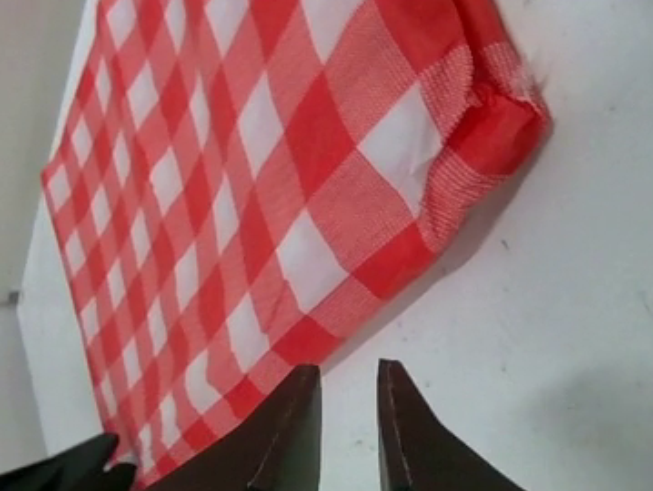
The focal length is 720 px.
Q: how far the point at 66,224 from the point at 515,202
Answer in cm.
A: 45 cm
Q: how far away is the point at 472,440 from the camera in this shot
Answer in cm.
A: 22 cm
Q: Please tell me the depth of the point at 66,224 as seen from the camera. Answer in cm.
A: 57 cm
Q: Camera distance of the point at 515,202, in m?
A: 0.20 m
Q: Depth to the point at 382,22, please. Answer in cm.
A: 20 cm
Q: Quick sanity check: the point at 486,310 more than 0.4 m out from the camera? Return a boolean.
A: False
